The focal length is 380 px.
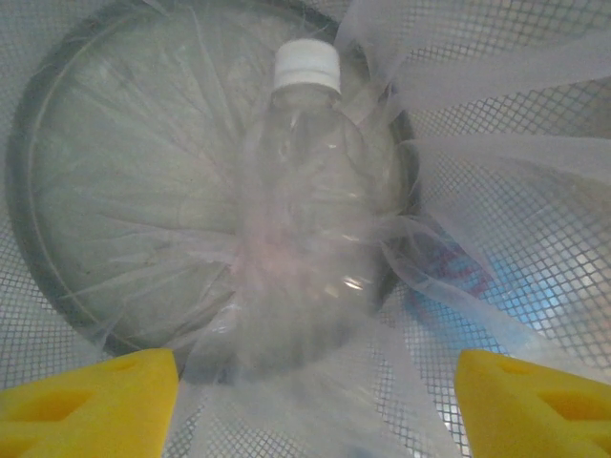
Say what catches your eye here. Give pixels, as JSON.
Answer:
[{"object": "clear white-capped bottle", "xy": [301, 211]}]

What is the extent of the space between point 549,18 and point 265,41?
0.551 feet

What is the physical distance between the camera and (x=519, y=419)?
65 millimetres

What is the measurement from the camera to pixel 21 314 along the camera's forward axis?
0.21m

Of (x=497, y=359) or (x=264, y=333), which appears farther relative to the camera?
(x=264, y=333)

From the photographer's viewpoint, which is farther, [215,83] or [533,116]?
[533,116]

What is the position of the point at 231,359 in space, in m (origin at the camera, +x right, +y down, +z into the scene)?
(-0.049, 0.081, 0.232)

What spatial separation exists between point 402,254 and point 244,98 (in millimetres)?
124

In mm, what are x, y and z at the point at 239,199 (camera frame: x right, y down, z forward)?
(-40, -17, 212)

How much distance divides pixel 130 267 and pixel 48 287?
4.7 cm

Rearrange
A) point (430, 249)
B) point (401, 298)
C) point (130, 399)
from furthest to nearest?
point (401, 298) → point (430, 249) → point (130, 399)

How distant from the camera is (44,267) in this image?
20.8cm

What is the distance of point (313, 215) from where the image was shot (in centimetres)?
21.3

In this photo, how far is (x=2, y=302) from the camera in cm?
20.8

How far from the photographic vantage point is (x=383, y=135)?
0.719 ft

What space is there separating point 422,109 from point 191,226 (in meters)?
0.15

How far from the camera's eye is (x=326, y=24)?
20.4 cm

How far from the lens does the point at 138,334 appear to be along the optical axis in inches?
8.72
